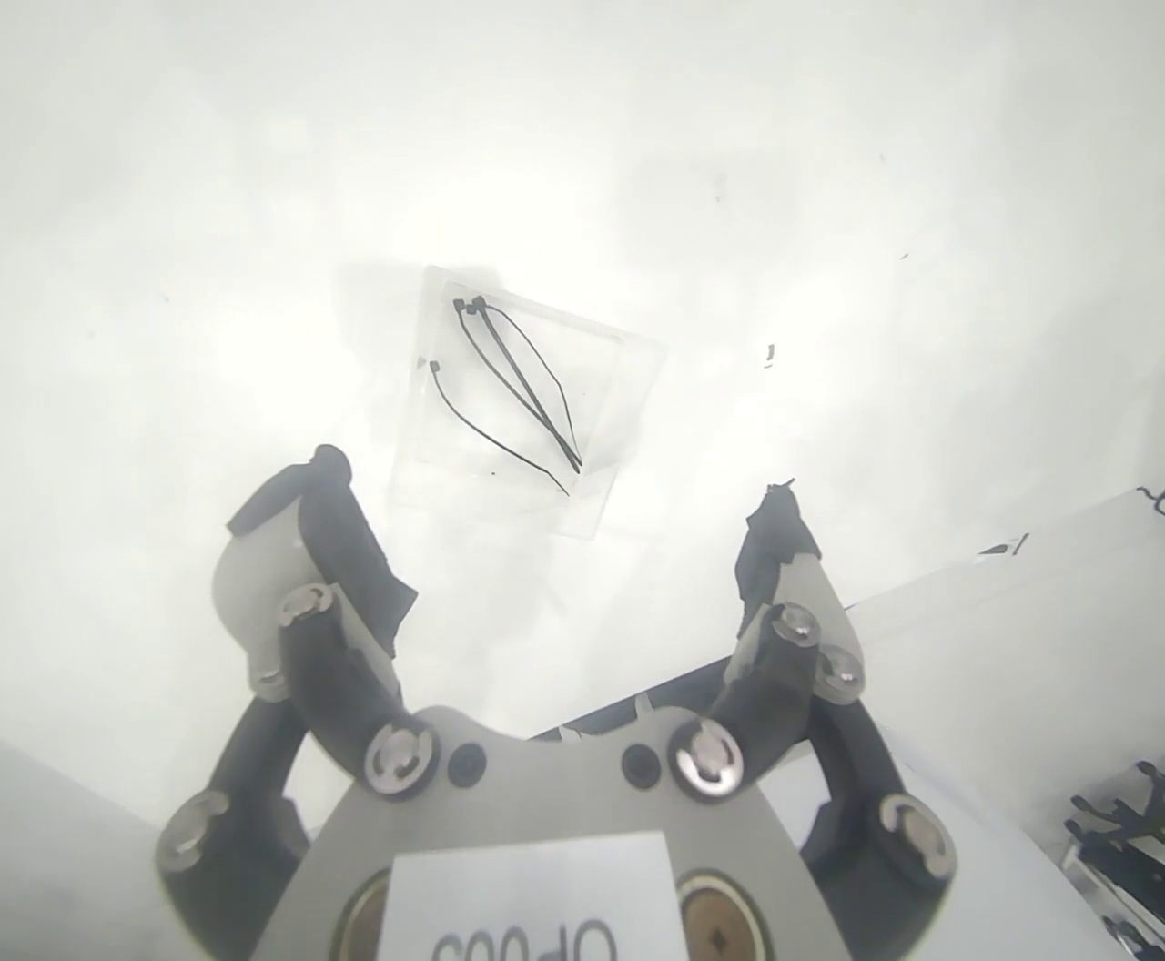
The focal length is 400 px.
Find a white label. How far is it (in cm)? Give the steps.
Position in the image: (588, 899)
Endpoints: (389, 896), (675, 896)
Apparent size = 675 − 389 = 286 px
True size ≈ 3.3 cm
Distance from the camera = focal length × true size ÷ apparent size = 400 × 3.3 ÷ 286 = 4.6 cm
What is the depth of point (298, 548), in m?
0.087
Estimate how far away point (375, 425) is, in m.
0.195
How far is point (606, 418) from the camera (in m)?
0.212
